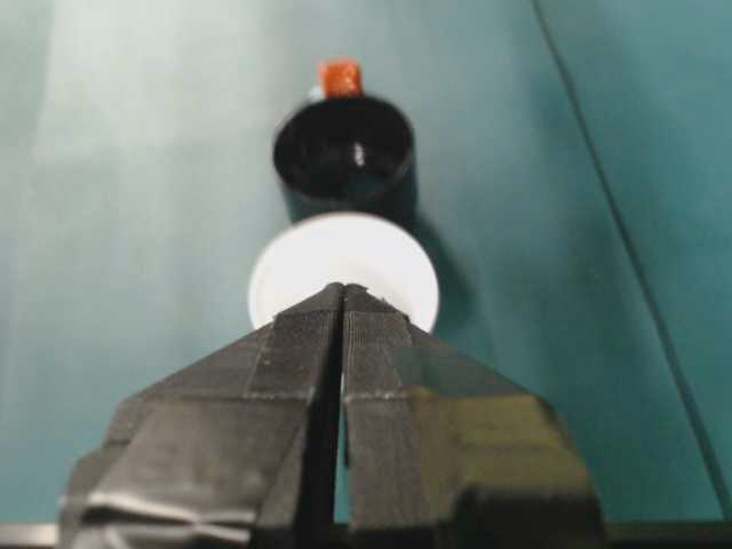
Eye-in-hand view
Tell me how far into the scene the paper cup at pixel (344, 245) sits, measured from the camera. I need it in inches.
~12.6 in
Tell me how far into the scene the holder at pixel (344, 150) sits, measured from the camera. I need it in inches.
~15.5 in
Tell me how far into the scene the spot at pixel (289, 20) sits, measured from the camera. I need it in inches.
~19.4 in
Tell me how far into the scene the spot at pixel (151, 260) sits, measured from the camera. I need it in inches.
~15.8 in
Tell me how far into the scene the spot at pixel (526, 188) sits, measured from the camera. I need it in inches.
~15.9 in
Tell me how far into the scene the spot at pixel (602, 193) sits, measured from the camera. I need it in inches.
~15.6 in
